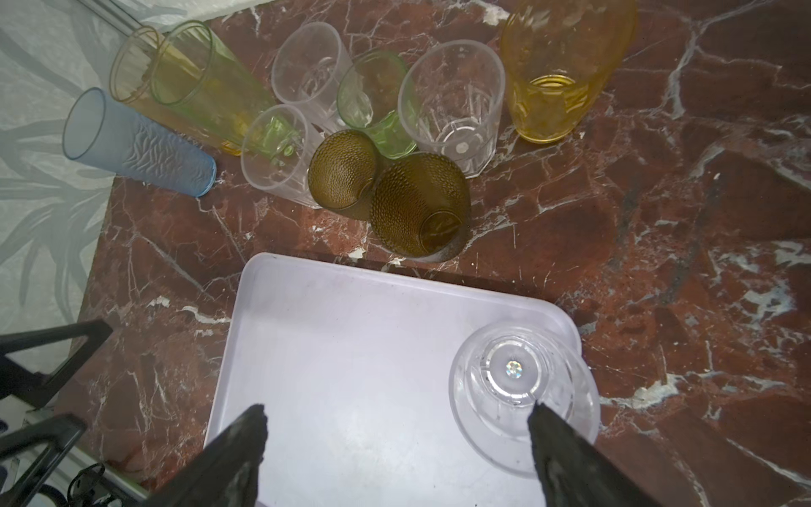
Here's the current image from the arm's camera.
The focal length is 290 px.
From the camera's view, does putting your hand on the right side of the marble seen at x=646, y=222 and pushing move the marble seen at x=646, y=222 toward the amber tumbler seen at x=420, y=194? Answer: yes
If the amber tumbler seen at x=420, y=194 were in the middle of the frame, which direction, right or left, would the camera turn to put the marble seen at x=646, y=222 there instead? Answer: right
